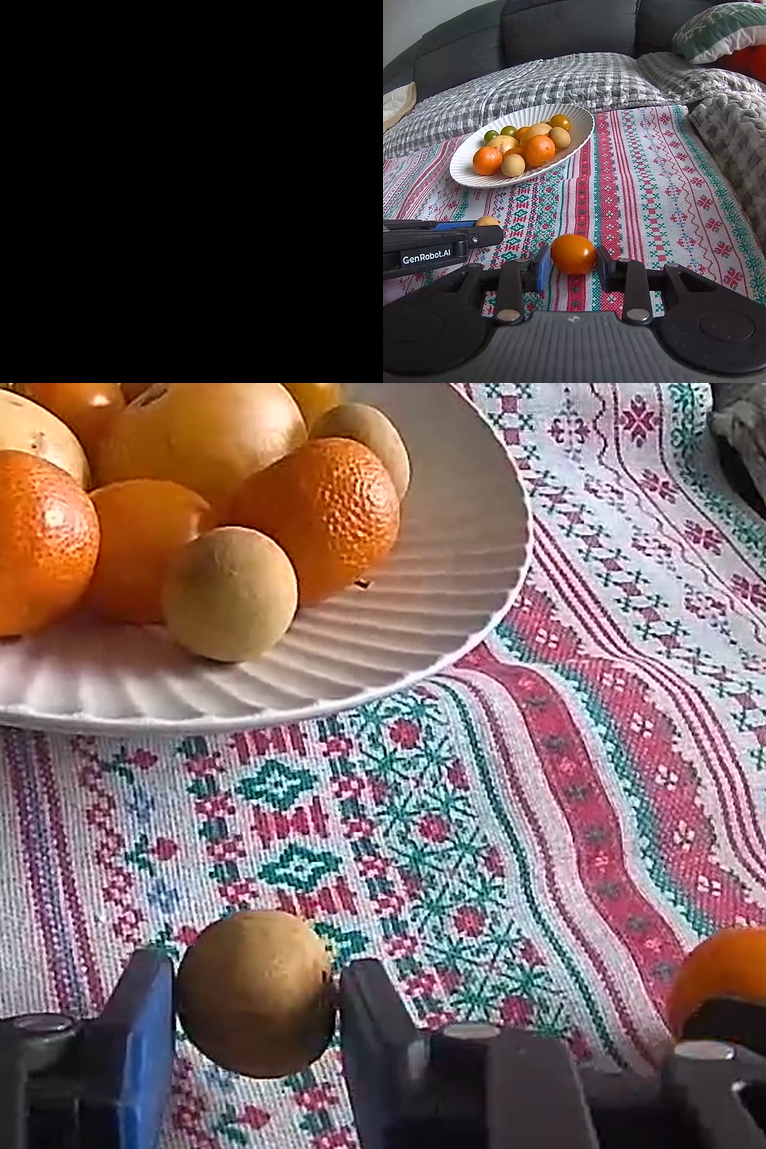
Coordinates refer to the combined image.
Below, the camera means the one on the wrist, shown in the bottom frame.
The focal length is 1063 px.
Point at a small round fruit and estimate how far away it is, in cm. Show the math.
Location: (257, 992)
Edge pixels: (257, 910), (257, 1078)
Size in pixels = 1078 - 910 = 168 px
True size: about 2.4 cm
Distance = focal length * true size / size in pixels = 1063 * 2.4 / 168 = 15.2 cm
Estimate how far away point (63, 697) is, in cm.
18.0
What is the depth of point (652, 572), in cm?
30.9
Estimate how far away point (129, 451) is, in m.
0.237
